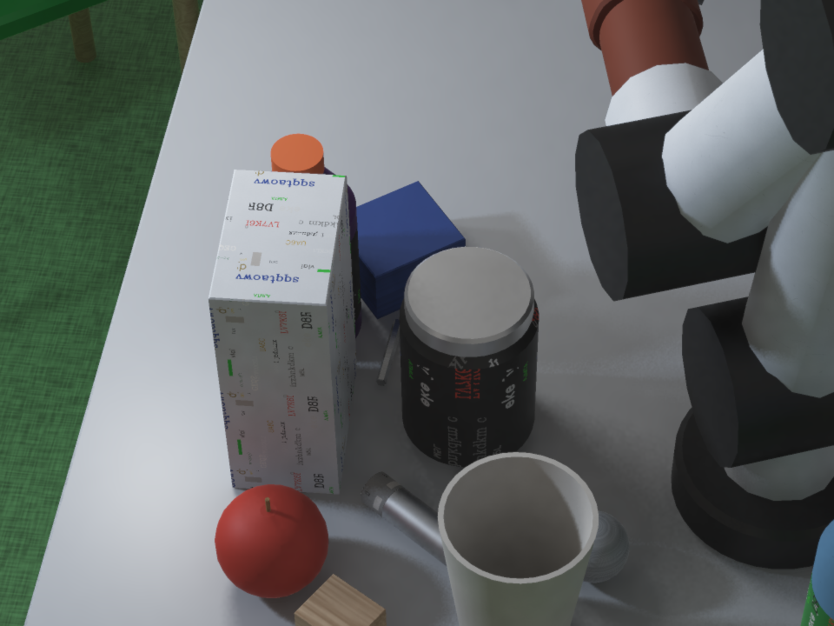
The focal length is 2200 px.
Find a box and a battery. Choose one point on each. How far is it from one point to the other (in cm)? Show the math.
Box: pixel (285, 329), depth ≈ 115.9 cm
Battery: pixel (404, 512), depth ≈ 123.4 cm
Gap in the image plane ≈ 12.1 cm
Depth gap = 123.4 - 115.9 = 7.5 cm
Total distance = sqrt(gap in the image plane^2 + depth gap^2) = sqrt(12.1^2 + 7.5^2) = 14.2 cm
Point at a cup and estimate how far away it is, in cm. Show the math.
Position in the image: (517, 539)
Edge pixels: (441, 539), (594, 539)
Size in the image = 594 - 441 = 153 px
True size ≈ 7.7 cm
Distance = focal length * true size / size in the image = 2200 * 7.7 / 153 = 110.7 cm
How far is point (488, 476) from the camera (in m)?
1.155
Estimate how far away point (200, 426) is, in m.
1.301
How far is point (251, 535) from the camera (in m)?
1.183
